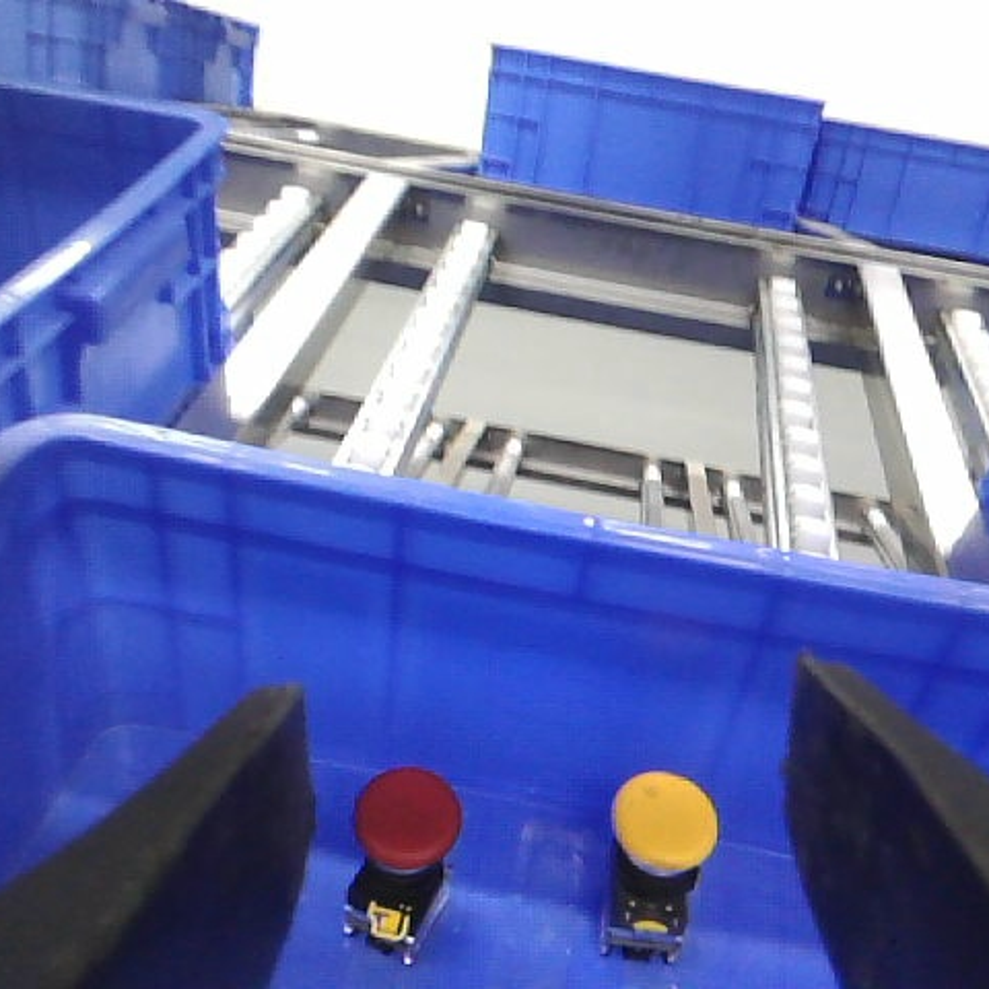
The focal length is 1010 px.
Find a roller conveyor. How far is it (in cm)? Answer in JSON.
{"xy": [781, 413], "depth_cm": 79.4}
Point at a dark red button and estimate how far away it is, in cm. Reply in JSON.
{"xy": [411, 819], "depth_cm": 36.3}
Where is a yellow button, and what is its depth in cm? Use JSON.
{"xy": [664, 821], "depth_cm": 37.3}
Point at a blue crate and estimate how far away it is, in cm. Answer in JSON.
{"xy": [493, 534], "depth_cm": 36.9}
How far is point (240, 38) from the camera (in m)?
1.830
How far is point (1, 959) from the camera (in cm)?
6.5
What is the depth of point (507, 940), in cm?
41.1
